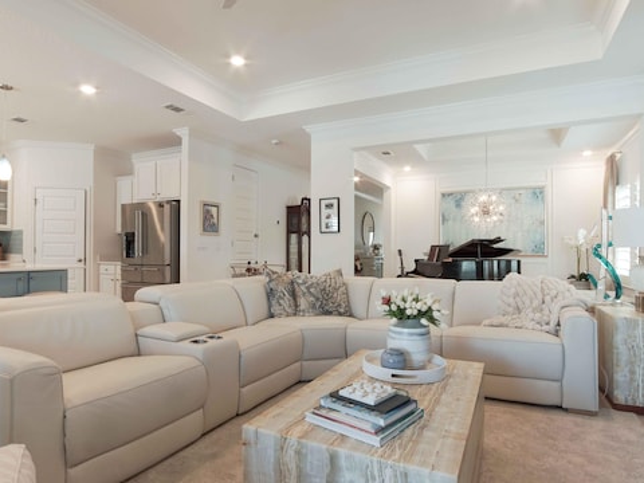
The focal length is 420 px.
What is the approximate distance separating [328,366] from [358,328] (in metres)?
0.40

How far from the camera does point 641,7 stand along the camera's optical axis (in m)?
2.66

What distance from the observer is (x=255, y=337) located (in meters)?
2.94

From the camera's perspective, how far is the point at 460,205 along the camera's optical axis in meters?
7.84

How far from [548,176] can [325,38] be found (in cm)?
536

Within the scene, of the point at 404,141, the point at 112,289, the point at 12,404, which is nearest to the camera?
the point at 12,404

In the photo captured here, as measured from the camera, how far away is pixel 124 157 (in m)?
6.66

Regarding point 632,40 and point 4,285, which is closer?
point 632,40

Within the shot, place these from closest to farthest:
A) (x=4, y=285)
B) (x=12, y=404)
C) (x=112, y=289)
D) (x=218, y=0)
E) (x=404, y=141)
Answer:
(x=12, y=404) < (x=218, y=0) < (x=4, y=285) < (x=404, y=141) < (x=112, y=289)

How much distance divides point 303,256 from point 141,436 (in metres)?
5.76

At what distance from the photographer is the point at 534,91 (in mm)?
4102

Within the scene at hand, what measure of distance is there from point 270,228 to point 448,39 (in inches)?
166

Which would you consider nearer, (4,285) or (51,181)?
(4,285)

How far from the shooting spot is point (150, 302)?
295 centimetres

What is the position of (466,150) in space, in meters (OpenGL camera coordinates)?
(2.36, 1.49, -6.96)

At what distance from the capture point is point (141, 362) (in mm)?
2181

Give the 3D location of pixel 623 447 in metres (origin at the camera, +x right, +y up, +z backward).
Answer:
(1.62, -1.11, -2.32)

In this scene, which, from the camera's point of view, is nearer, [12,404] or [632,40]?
[12,404]

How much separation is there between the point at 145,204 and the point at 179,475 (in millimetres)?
4195

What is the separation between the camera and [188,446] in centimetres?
222

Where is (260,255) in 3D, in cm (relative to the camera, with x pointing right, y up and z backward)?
(-100, -23, -681)

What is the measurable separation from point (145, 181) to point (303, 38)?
3.34 m

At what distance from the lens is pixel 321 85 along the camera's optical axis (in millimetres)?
4380
